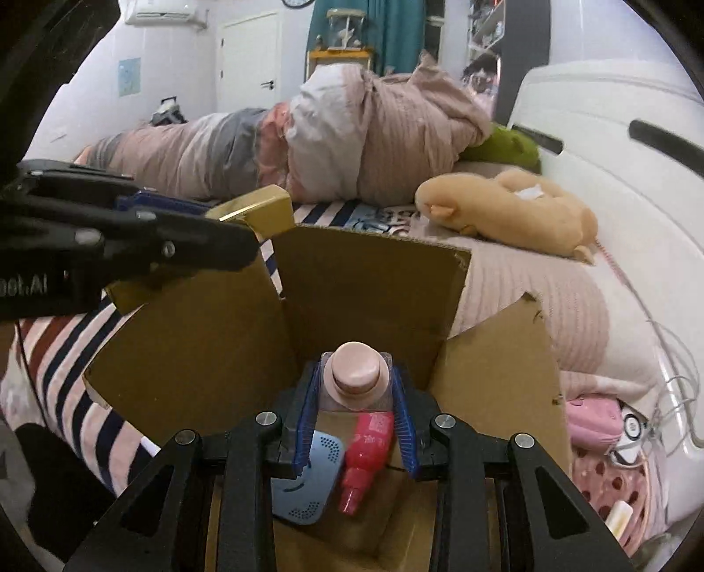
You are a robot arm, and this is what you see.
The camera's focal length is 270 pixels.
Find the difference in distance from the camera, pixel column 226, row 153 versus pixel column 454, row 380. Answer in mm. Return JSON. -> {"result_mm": 396}
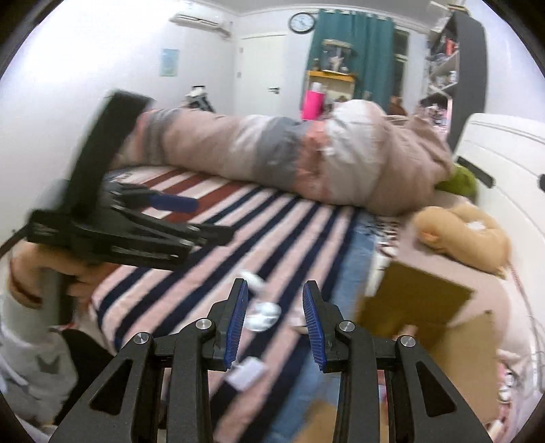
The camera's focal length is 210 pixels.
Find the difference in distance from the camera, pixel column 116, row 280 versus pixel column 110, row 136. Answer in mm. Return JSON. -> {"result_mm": 256}
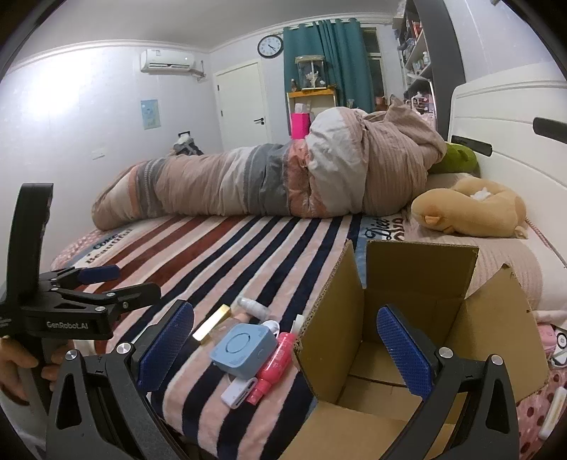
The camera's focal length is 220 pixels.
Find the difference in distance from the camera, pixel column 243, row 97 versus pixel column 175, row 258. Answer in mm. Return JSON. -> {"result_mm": 2294}
